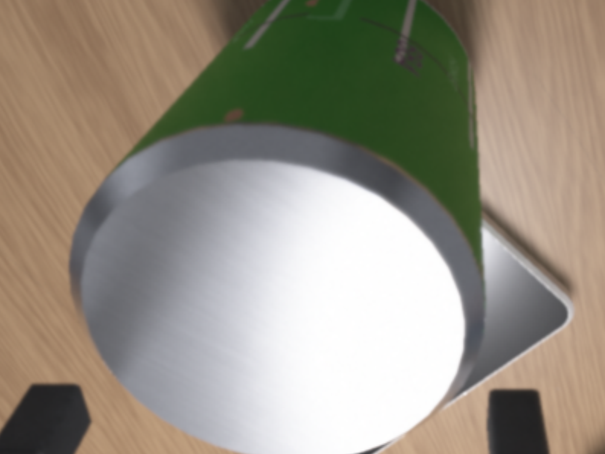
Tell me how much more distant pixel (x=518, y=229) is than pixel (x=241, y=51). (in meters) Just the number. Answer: 0.082
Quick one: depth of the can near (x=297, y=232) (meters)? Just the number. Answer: 0.117
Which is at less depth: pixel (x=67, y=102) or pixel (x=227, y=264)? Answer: pixel (x=227, y=264)
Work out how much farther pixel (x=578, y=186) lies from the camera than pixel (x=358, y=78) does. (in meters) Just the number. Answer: 0.088
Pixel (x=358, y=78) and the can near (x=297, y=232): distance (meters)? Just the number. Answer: 0.035
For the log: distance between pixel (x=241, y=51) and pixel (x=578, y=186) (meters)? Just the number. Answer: 0.125
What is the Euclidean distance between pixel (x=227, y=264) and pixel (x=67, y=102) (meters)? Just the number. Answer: 0.140
